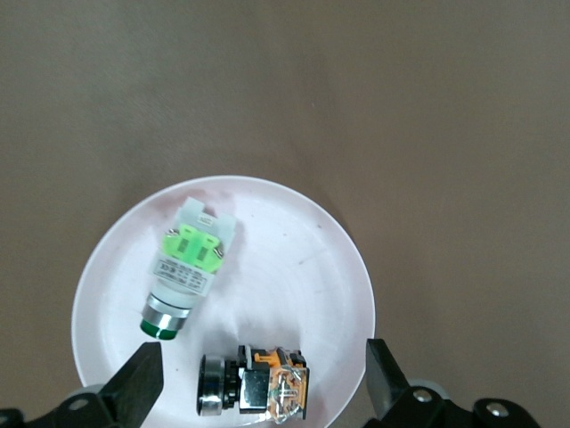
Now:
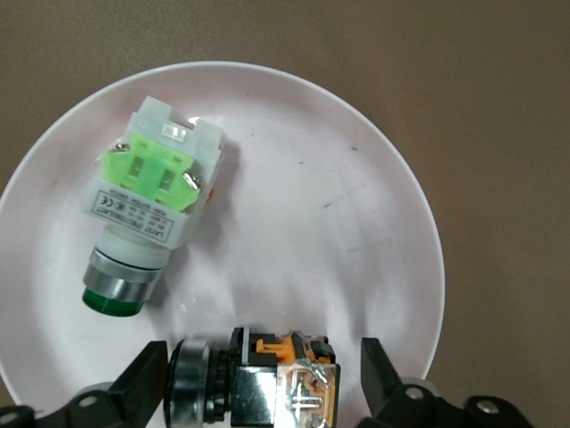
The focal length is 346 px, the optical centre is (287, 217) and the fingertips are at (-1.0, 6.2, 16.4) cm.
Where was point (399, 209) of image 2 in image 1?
[347, 266]
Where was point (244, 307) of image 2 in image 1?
[244, 331]
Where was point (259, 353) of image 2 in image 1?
[257, 362]
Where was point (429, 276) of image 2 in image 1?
[366, 310]
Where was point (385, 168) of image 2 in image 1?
[338, 241]
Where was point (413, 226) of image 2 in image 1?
[356, 277]
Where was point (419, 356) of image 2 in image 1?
[359, 362]
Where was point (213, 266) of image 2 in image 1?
[223, 303]
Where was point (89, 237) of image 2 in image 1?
[138, 284]
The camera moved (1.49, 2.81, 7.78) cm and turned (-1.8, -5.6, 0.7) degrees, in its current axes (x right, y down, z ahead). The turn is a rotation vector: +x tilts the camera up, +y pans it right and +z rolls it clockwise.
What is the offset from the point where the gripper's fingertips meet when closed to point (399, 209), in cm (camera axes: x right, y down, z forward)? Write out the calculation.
Same point in image 1: (347, 266)
Lens distortion: small
With the camera's turn undone = (347, 266) rotated by (1.8, 5.6, -0.7) degrees = (383, 255)
Disparity in y = 255 - 209 = 46 px
Pixels from centre = 255 - 217 = 38 px
Depth = (focal length × move down - pixels from centre × move ahead) / disparity = (346 × 2.81 - 38 × 7.78) / 46 = (972.26 - 295.64) / 46 = 676.62 / 46 = 14.7 cm
Right of the camera = (x - centre x) × depth / focal length = (399 - 287) × 14.7 / 346 = 4.8 cm
Down from the camera = (y - centre y) × depth / focal length = (209 - 217) × 14.7 / 346 = -0.3 cm
Offset = (right, down, depth) - fingertips = (4.8, -0.3, 14.7) - (-1.0, 6.2, 16.4) = (5.8, -6.5, -1.7) cm
Is that point where the fingertips would close? no
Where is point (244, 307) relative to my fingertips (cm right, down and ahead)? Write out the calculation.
Same point in image 1: (244, 331)
Lens distortion: small
With the camera's turn undone = (244, 331) rotated by (1.8, 5.6, -0.7) degrees = (280, 319)
Disparity in x = 280 - 244 = 36 px
Pixels from centre = 280 - 287 = -7 px
Depth = (focal length × move right - pixels from centre × move ahead) / disparity = (346 × 1.49 - (-7) × 7.78) / 36 = (515.54 - (-54.46)) / 36 = 570 / 36 = 15.8 cm
Right of the camera = (x - centre x) × depth / focal length = (244 - 287) × 15.8 / 346 = -2.0 cm
Down from the camera = (y - centre y) × depth / focal length = (307 - 217) × 15.8 / 346 = 4.1 cm
Offset = (right, down, depth) - fingertips = (-2.0, 4.1, 15.8) - (-1.0, 6.2, 16.4) = (-1.0, -2.1, -0.6) cm
Is that point where the fingertips would close? no
